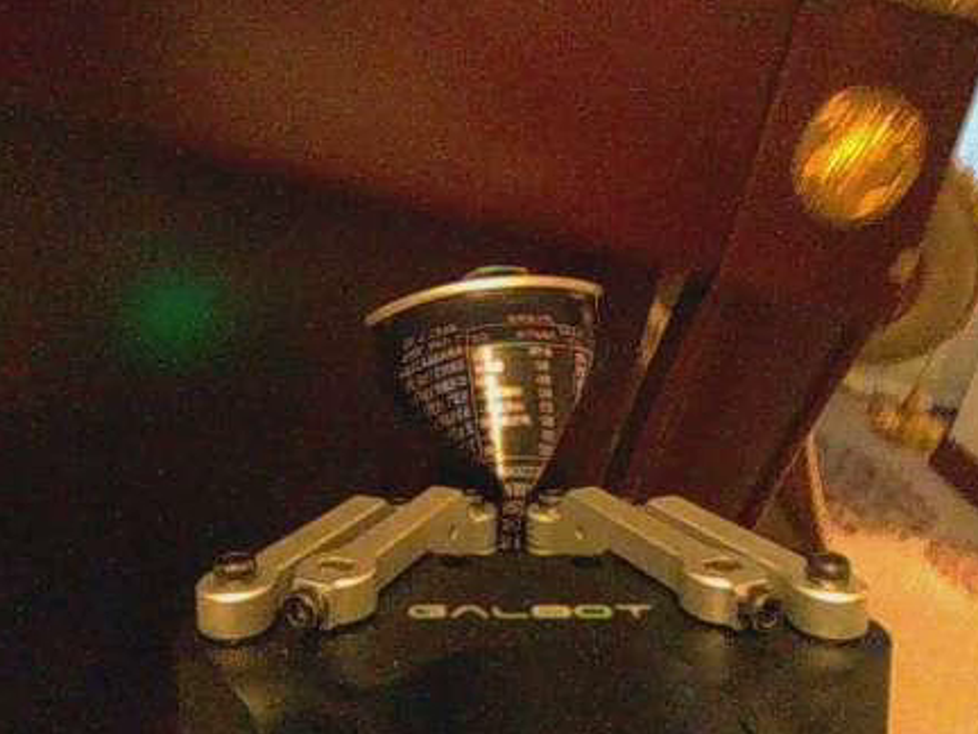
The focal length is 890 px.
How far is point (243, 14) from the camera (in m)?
0.326
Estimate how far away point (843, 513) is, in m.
1.829
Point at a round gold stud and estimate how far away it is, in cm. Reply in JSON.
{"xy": [856, 152], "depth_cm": 31.8}
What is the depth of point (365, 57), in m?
0.326
